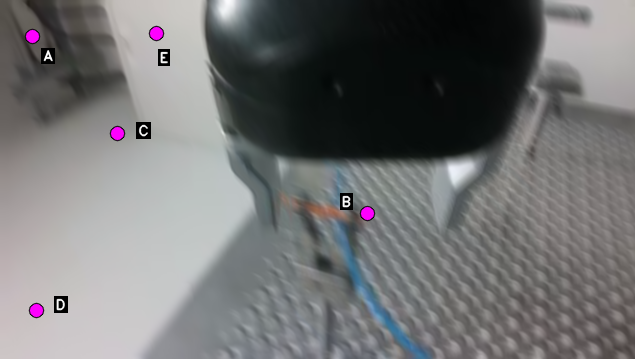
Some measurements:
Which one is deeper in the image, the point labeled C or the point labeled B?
The point labeled C.

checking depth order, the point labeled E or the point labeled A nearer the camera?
The point labeled E.

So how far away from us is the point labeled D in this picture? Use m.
About 1.15 m.

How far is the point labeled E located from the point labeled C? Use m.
About 0.48 m.

